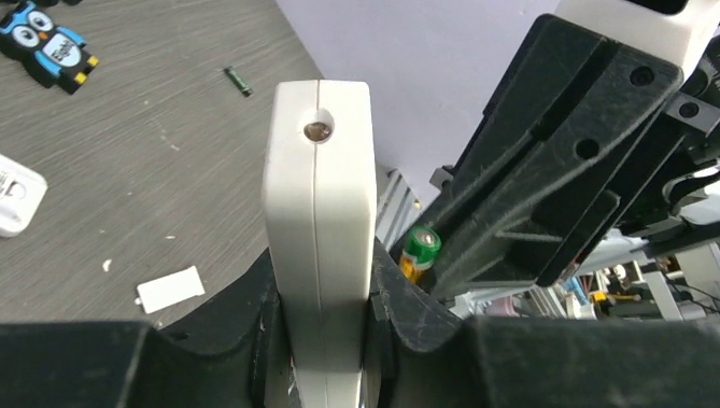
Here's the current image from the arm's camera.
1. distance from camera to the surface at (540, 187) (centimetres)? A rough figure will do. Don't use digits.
Seventeen centimetres
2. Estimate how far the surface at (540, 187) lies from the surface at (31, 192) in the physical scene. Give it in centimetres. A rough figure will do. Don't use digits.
Thirty-one centimetres
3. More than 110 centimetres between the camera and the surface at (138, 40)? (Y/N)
N
